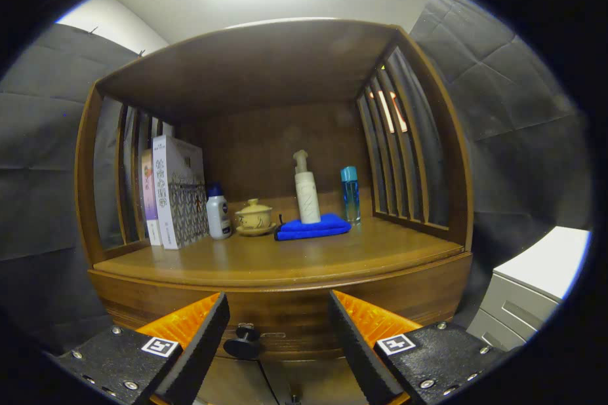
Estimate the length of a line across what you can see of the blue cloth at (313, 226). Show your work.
Real span ≈ 13.3 cm
Edges: (277, 231), (347, 222)
Apparent span = √((347 - 277)² + (231 - 222)²) = 71 px
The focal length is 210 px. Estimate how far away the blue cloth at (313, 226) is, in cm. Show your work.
Distance from the camera = focal length · real span / apparent span = 210 · 13.3 / 71 = 39.3 cm
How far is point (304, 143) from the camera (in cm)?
54.9
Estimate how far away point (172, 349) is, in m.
0.062
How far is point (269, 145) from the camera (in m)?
0.558
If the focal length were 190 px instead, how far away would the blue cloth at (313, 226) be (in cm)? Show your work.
Distance from the camera = focal length · real span / apparent span = 190 · 13.3 / 71 = 35.6 cm
